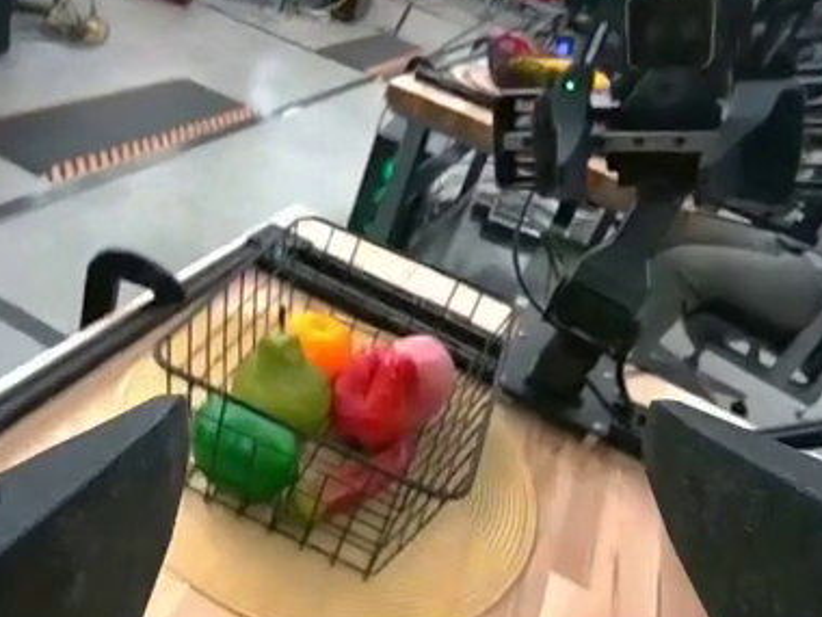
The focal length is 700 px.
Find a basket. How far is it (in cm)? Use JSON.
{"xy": [355, 503], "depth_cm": 54.0}
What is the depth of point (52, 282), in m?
2.02
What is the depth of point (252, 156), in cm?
316.4
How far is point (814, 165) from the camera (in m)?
0.36
